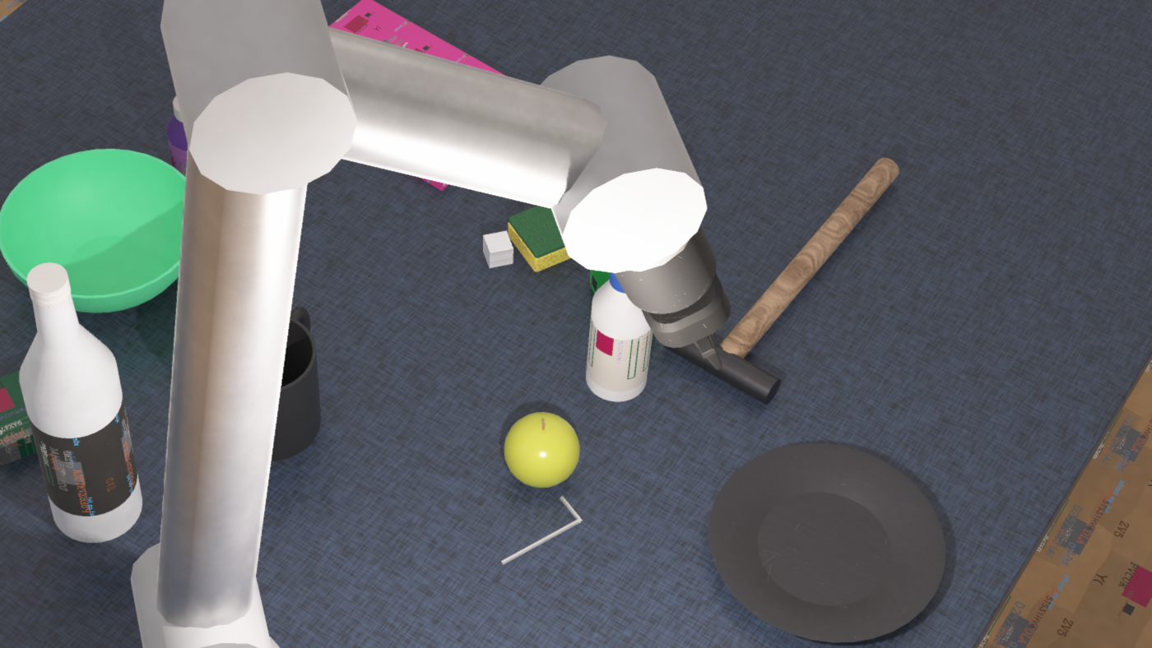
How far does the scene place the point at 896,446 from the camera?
1891 mm

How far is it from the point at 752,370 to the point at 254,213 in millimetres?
775

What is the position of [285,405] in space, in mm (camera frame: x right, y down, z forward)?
(-247, 69, 1791)

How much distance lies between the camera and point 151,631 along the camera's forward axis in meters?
1.56

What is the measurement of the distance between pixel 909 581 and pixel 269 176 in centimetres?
81.8

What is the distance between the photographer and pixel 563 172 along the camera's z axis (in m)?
1.27

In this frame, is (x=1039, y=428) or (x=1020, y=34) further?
(x=1020, y=34)

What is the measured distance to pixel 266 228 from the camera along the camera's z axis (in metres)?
1.23

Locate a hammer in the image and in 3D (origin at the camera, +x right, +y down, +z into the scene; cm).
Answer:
[789,289], at (20.0, -3.2, 197.2)

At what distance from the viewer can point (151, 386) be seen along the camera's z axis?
1.89 m

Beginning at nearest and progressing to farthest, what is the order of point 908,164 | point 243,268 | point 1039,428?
point 243,268, point 1039,428, point 908,164

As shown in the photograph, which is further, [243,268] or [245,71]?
[243,268]

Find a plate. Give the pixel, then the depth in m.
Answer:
(827,543), 1.816 m

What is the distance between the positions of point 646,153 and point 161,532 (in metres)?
0.48

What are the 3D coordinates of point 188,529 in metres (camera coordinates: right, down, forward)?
(-0.267, 0.142, 1.453)

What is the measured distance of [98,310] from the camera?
6.208ft

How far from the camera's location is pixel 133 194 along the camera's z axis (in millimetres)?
2001

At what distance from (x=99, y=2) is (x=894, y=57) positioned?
2.744 ft

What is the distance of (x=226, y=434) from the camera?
1.37m
